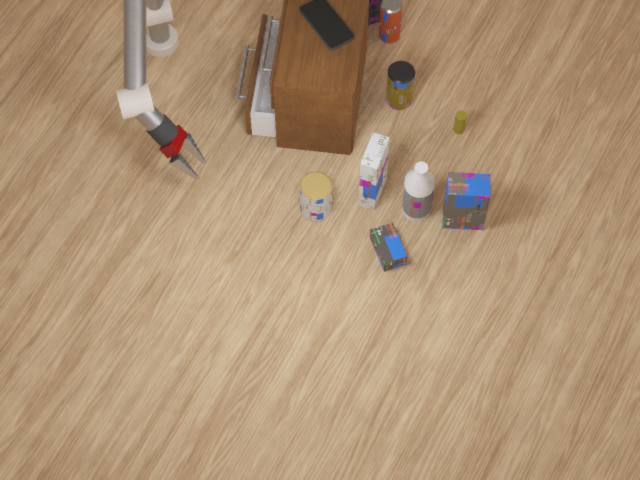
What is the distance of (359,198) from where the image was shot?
3271 mm

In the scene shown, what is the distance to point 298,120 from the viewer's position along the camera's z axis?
3.256 meters

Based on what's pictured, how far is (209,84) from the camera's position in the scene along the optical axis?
3.457m

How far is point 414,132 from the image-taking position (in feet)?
11.129

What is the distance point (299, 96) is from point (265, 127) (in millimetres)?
201

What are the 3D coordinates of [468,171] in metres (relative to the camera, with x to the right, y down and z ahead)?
(0.352, -0.162, 3.342)

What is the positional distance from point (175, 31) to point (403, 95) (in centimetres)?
59.6

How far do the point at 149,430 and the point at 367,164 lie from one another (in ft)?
2.469

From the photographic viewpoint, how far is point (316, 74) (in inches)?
124.14

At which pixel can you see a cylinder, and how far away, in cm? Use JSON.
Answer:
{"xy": [460, 122], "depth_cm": 334.2}

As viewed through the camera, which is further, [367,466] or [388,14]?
[388,14]

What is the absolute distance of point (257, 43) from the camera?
3.362 metres

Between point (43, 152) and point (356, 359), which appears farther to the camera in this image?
point (43, 152)

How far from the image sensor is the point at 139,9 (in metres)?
3.121

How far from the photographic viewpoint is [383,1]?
3406 mm

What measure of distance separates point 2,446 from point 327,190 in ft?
2.978

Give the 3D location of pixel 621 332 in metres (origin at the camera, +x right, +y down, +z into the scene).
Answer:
(0.673, 0.207, 3.150)
